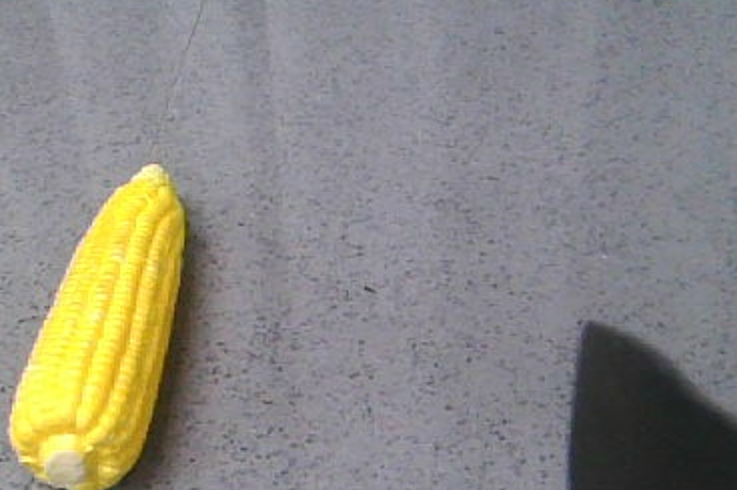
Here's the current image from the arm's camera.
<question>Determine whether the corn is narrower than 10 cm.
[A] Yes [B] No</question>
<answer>[A]</answer>
